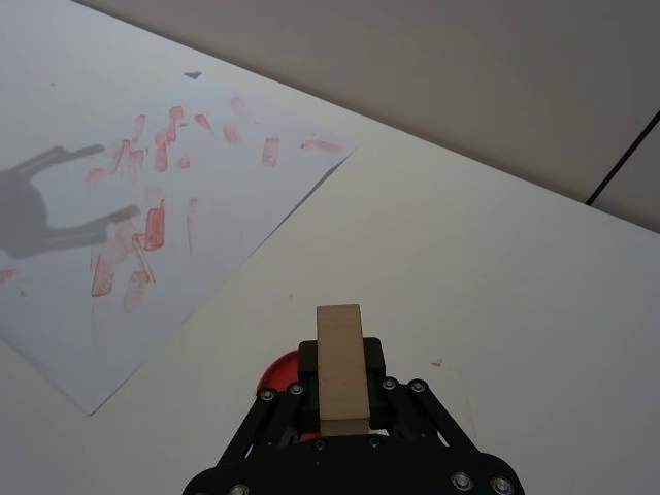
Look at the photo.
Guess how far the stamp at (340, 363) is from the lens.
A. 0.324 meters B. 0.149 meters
B
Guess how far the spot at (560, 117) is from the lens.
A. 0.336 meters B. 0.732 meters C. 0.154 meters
A
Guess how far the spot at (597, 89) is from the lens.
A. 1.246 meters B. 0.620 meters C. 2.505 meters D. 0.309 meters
D
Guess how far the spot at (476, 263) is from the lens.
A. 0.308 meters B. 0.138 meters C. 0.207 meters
A
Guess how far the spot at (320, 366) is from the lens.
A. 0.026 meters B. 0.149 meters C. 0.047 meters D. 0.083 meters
B
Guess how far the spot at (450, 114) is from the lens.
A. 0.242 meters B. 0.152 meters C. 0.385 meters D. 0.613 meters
C
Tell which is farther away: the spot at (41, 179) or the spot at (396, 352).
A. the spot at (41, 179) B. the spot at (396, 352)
A
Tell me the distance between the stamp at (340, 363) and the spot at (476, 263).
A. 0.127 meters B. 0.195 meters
B
